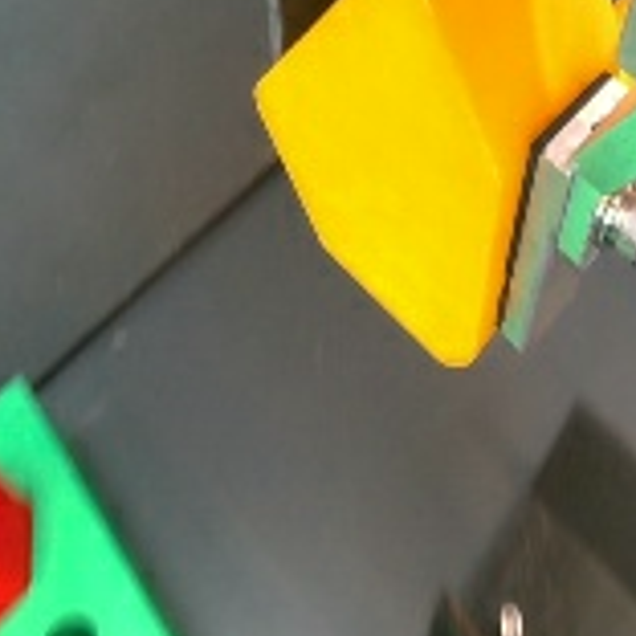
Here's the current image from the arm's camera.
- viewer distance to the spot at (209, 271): 37cm.
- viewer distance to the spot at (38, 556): 26cm.
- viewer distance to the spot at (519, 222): 12cm.
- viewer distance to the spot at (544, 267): 12cm.
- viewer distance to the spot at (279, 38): 16cm.
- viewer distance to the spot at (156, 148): 36cm.
